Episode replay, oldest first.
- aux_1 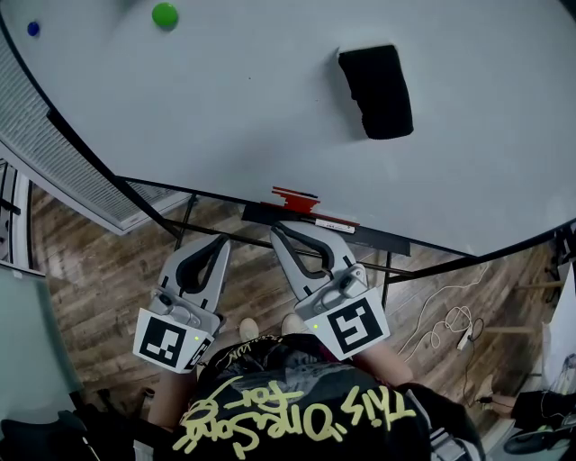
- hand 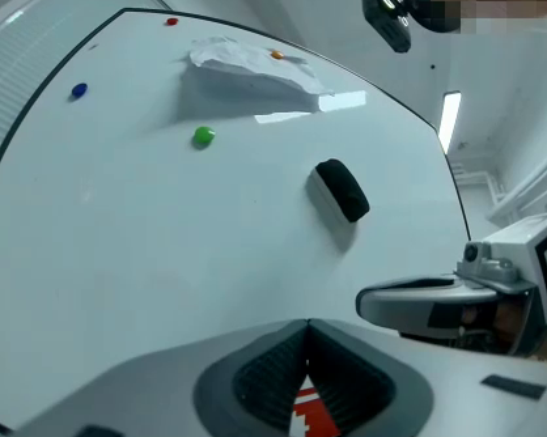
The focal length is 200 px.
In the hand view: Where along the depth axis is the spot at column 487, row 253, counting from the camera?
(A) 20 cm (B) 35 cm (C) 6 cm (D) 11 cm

(D)

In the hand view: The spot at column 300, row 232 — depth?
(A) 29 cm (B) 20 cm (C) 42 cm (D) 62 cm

(A)

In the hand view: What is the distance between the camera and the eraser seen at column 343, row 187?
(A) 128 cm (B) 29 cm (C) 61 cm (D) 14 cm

(B)

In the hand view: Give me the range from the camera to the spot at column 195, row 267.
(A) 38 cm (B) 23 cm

(B)

